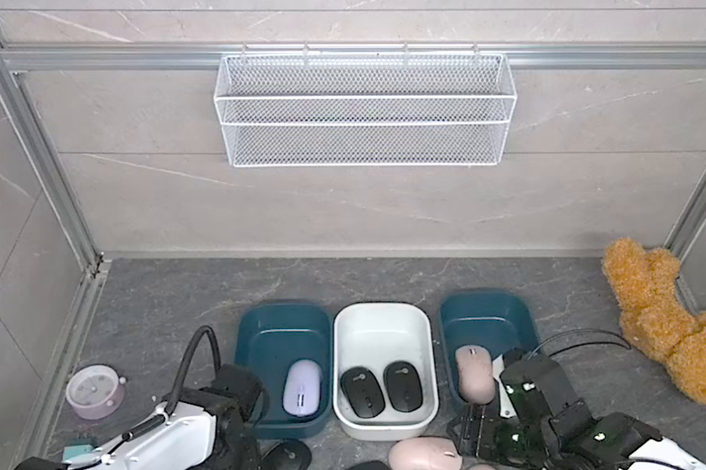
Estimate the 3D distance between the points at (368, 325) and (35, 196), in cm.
63.1
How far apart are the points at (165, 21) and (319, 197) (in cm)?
40.0
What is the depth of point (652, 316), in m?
0.974
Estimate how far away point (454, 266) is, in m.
1.223
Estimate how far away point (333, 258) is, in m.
1.234
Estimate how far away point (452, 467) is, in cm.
92.8
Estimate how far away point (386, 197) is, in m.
1.158
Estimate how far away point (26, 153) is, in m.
1.041
